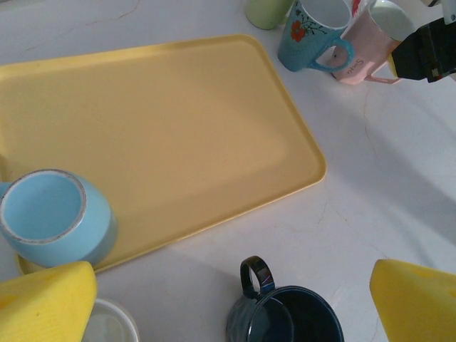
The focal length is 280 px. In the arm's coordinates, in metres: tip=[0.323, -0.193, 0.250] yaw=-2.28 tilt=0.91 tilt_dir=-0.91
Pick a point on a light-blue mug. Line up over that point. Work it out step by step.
Light-blue mug: pixel (53, 217)
Going straight down, the gripper lands at: (179, 292)
Error right in the image ≈ -0.101 m
Error up in the image ≈ 0.047 m
Image right, in the arm's axes = (cos(yaw), sin(yaw)) = (cos(-2.28), sin(-2.28)) = (-0.651, -0.759)
Image up, in the arm's axes = (-sin(yaw), cos(yaw)) = (0.759, -0.651)
Move = error right × image right + error up × image up = -0.101 × (-0.651, -0.759) + 0.047 × (0.759, -0.651) = (0.101, 0.046) m
New position = tip + move = (0.323, -0.193) + (0.101, 0.046) = (0.424, -0.147) m
Distance to move = √(0.101² + 0.046²) = 0.111 m
Lined up already (within 0.02 m)? 0.111 ≥ 0.02, so no
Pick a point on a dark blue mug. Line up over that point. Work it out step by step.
Dark blue mug: pixel (285, 316)
Going straight down, the gripper lands at: (179, 292)
Error right in the image ≈ 0.116 m
Error up in the image ≈ -0.024 m
Image right, in the arm's axes = (cos(yaw), sin(yaw)) = (cos(-2.28), sin(-2.28)) = (-0.651, -0.759)
Image up, in the arm's axes = (-sin(yaw), cos(yaw)) = (0.759, -0.651)
Move = error right × image right + error up × image up = 0.116 × (-0.651, -0.759) + (-0.024) × (0.759, -0.651) = (-0.094, -0.072) m
New position = tip + move = (0.323, -0.193) + (-0.094, -0.072) = (0.229, -0.265) m
Distance to move = √((-0.094)² + (-0.072)²) = 0.118 m
Lined up already (within 0.02 m)? 0.118 ≥ 0.02, so no
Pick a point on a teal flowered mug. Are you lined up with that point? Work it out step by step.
Teal flowered mug: pixel (311, 37)
Going straight down, the gripper lands at: (179, 292)
Error right in the image ≈ 0.155 m
Error up in the image ≈ 0.325 m
Image right, in the arm's axes = (cos(yaw), sin(yaw)) = (cos(-2.28), sin(-2.28)) = (-0.651, -0.759)
Image up, in the arm's axes = (-sin(yaw), cos(yaw)) = (0.759, -0.651)
Move = error right × image right + error up × image up = 0.155 × (-0.651, -0.759) + 0.325 × (0.759, -0.651) = (0.146, -0.329) m
New position = tip + move = (0.323, -0.193) + (0.146, -0.329) = (0.469, -0.522) m
Distance to move = √(0.146² + (-0.329)²) = 0.360 m
Lined up (within 0.02 m)? 0.360 ≥ 0.02, so no
